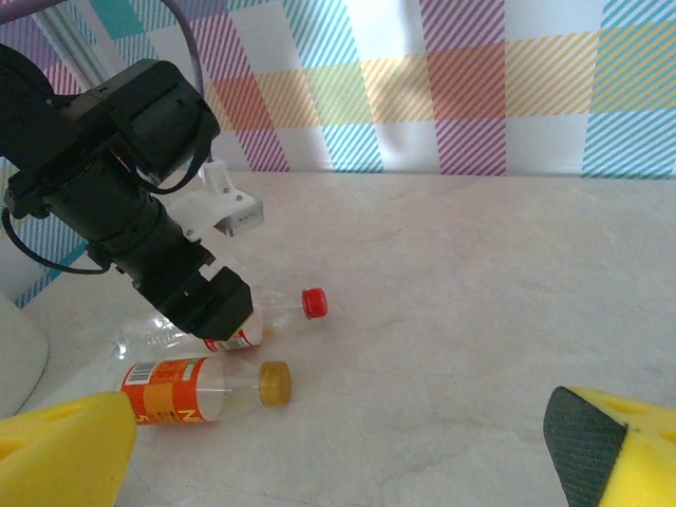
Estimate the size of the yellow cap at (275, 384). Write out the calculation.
Real size ≈ 3.8 cm
Edge pixels: (275, 361), (275, 406)
Size in the image = 406 - 361 = 45 px
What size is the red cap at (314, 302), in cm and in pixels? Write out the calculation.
Real size ≈ 2.9 cm
Edge pixels: (311, 289), (318, 318)
Size in the image = sqrt((318 - 311)^2 + (318 - 289)^2) = 30 px
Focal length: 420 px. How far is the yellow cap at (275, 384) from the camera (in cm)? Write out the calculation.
Distance = focal length * real size / size in the image = 420 * 3.8 / 45 = 35.5 cm
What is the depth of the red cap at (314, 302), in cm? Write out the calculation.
Distance = focal length * real size / size in the image = 420 * 2.9 / 30 = 40.6 cm
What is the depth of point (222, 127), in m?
0.718
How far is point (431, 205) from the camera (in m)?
0.542
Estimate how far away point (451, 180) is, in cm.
56.7
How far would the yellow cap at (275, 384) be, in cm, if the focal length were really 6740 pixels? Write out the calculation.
Distance = focal length * real size / size in the image = 6740 * 3.8 / 45 = 569.2 cm
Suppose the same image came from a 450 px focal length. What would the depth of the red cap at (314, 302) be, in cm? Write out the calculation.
Distance = focal length * real size / size in the image = 450 * 2.9 / 30 = 43.5 cm
